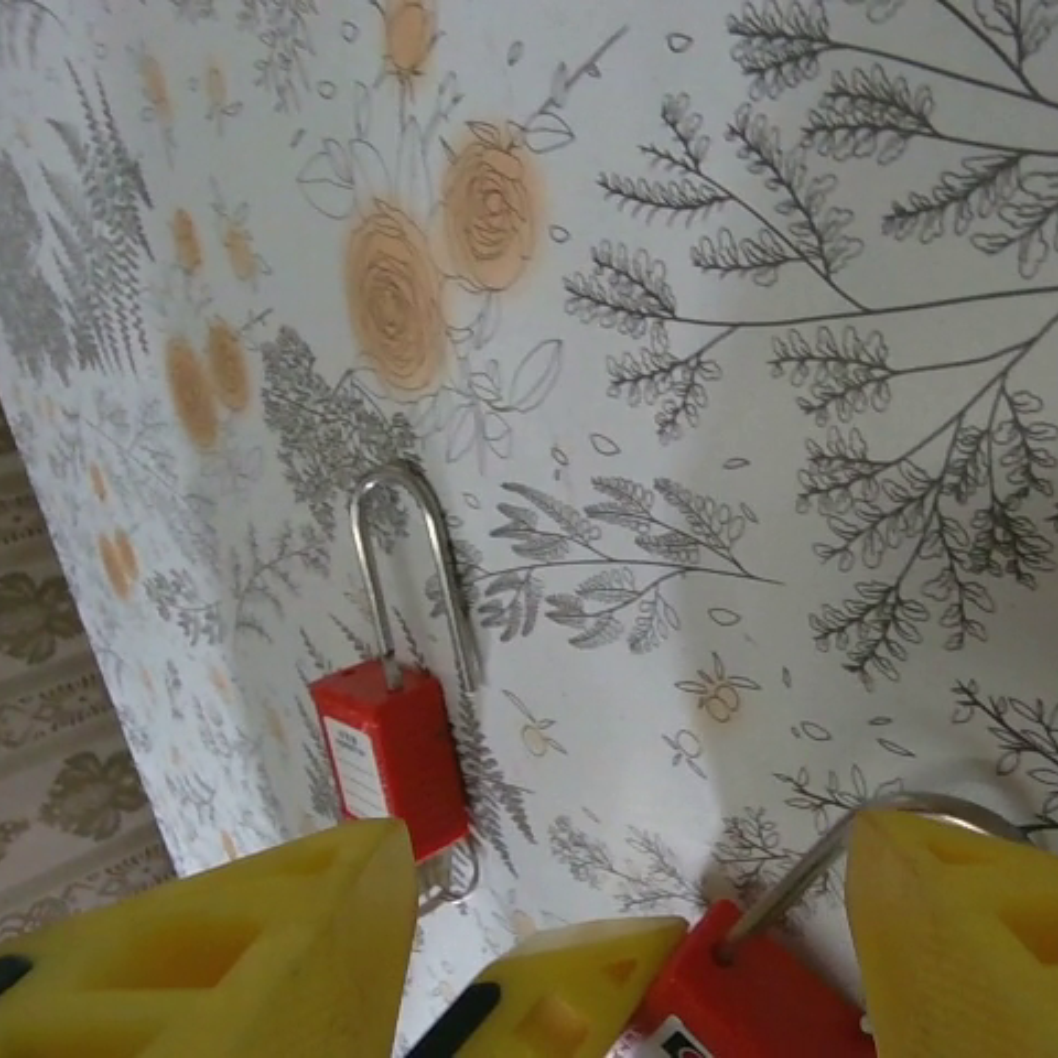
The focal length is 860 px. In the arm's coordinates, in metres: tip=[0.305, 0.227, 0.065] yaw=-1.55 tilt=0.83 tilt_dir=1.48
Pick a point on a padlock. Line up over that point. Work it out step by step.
Padlock: at (382, 710)
Spot straight below the gripper: (884, 684)
Error right in the picture ≈ -0.123 m
Error up in the picture ≈ -0.051 m
Picture right, in the arm's axes = (cos(yaw), sin(yaw)) = (cos(-1.55), sin(-1.55)) = (0.021, -1.000)
Picture up, in the arm's axes = (-sin(yaw), cos(yaw)) = (1.000, 0.021)
Move = error right × picture right + error up × picture up = -0.123 × (0.021, -1.000) + (-0.051) × (1.000, 0.021) = (-0.054, 0.122) m
New position = tip + move = (0.305, 0.227) + (-0.054, 0.122) = (0.251, 0.349) m
Distance to move = √((-0.054)² + 0.122²) = 0.133 m
Already lined up (within 0.02 m)? 0.133 ≥ 0.02, so no
